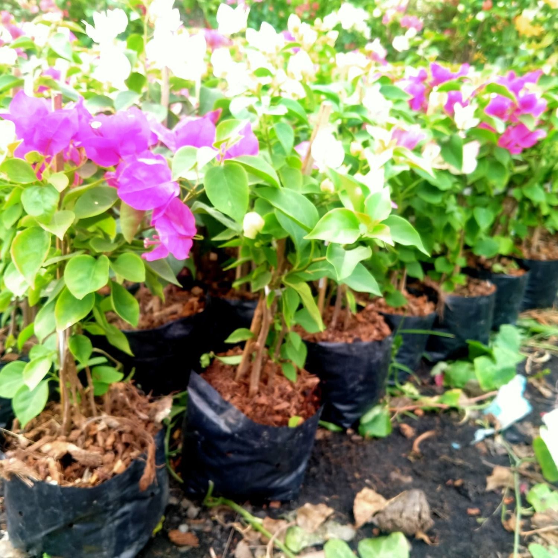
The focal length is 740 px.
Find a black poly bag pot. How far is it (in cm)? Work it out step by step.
Pixel: (241, 449)
Endpoints: (183, 426), (303, 475)
Size in the image = sqrt((303 - 183)**2 + (475 - 426)**2) = 130 px
Physical size ~ 16.5 cm
Distance from the camera = focal length * physical size / size in the image = 740 * 16.5 / 130 = 93.9 cm
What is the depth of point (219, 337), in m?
1.182
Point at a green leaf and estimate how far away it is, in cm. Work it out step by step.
Pixel: (291, 206)
Endpoints: (258, 188), (317, 221)
Size in the image = sqrt((317 - 258)**2 + (221 - 188)**2) = 68 px
Physical size ~ 6.7 cm
Distance from the camera = focal length * physical size / size in the image = 740 * 6.7 / 68 = 72.9 cm
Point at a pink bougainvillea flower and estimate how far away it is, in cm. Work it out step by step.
Pixel: (117, 137)
Endpoints: (85, 149), (149, 124)
Size in the image = sqrt((149 - 85)**2 + (149 - 124)**2) = 69 px
Physical size ~ 6.3 cm
Distance from the camera = focal length * physical size / size in the image = 740 * 6.3 / 69 = 67.6 cm
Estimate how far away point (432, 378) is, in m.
1.313
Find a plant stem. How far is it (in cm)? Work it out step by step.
Pixel: (252, 339)
Endpoints: (238, 380), (262, 292)
Size in the image = sqrt((262 - 238)**2 + (380 - 292)**2) = 91 px
Physical size ~ 11.8 cm
Distance from the camera = focal length * physical size / size in the image = 740 * 11.8 / 91 = 96.0 cm
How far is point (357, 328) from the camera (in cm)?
114.3
